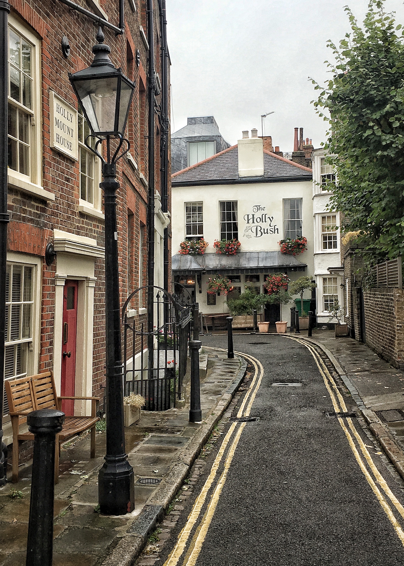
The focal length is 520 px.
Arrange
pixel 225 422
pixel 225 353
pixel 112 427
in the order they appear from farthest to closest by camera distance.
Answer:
pixel 225 353 > pixel 225 422 > pixel 112 427

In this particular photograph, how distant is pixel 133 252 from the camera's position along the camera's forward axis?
12000 millimetres

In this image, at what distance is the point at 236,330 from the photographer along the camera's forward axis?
88.1ft

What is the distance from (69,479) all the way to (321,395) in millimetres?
6279

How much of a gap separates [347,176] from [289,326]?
16.0m

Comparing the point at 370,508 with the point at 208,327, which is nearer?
the point at 370,508

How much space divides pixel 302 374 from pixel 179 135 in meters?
30.4

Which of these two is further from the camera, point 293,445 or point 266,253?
point 266,253

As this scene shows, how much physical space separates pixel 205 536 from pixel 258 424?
407 centimetres

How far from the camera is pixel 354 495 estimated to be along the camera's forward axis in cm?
515

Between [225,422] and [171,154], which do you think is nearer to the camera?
[225,422]

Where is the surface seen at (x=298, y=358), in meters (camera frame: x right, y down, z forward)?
(2.95, 2.29, 15.89)

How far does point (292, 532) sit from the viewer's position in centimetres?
432

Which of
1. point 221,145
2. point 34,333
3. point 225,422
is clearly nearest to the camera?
point 34,333

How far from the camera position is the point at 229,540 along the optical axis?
4.17 m

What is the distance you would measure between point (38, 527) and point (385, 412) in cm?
686

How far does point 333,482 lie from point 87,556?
114 inches

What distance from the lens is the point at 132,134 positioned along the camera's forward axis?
1191cm

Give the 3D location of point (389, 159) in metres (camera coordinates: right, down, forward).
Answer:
(3.88, -2.55, 10.80)

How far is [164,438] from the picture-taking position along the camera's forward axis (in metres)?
7.09

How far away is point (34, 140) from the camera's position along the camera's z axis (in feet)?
20.0

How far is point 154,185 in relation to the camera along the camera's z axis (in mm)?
14820

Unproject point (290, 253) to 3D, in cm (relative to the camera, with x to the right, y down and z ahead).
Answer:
(486, -164, 2852)
